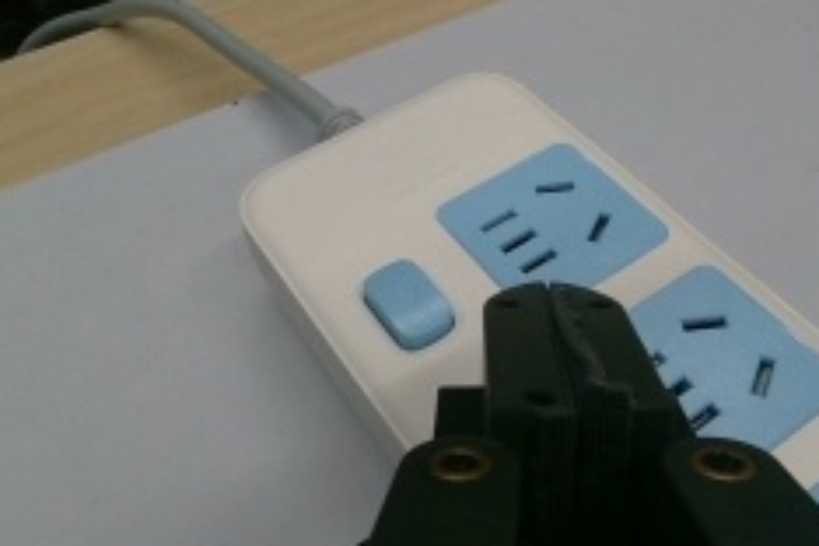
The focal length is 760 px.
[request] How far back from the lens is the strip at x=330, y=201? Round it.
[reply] It's roughly 15 centimetres from the lens.
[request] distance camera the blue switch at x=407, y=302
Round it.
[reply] Roughly 14 centimetres.
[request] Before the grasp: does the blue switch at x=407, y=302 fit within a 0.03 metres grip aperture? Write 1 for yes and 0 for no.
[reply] 1
